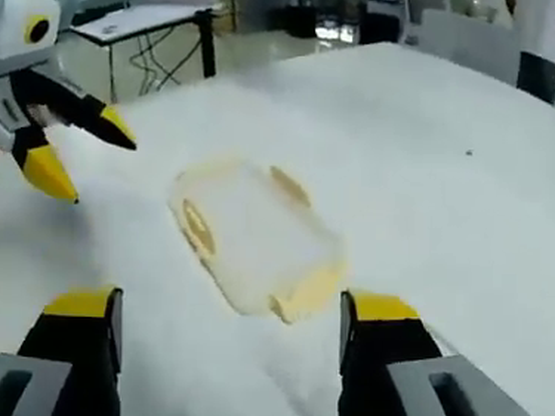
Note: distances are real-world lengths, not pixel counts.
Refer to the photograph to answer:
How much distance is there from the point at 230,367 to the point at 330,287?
9.8cm

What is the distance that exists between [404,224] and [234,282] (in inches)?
6.80

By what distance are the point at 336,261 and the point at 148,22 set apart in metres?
0.518

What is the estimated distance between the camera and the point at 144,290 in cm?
22.8

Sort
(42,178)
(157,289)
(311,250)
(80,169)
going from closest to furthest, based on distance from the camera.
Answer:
(42,178) < (157,289) < (311,250) < (80,169)

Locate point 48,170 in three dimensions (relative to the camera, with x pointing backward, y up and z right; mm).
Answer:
(-172, 20, -155)

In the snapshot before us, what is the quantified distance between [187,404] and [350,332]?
13.9 centimetres

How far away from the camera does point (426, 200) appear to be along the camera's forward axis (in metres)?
0.324

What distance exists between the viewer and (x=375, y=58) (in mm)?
780

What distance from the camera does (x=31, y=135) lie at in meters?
0.170

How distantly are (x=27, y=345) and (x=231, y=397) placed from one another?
143mm

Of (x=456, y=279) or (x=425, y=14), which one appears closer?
(x=456, y=279)

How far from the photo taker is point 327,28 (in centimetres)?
405.1

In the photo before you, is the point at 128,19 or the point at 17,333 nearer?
the point at 17,333

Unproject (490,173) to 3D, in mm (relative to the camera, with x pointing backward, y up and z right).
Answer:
(-365, 32, 301)

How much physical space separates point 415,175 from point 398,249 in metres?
0.129

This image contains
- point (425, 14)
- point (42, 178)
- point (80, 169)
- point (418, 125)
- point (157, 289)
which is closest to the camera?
point (42, 178)

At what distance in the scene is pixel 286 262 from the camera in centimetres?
26.0

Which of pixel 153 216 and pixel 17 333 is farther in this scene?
pixel 153 216

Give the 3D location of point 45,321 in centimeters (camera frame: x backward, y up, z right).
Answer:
(-7.6, -4.1, -7.1)

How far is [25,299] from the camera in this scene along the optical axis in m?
0.198

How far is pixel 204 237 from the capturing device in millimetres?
242

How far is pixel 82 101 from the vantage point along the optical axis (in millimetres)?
229
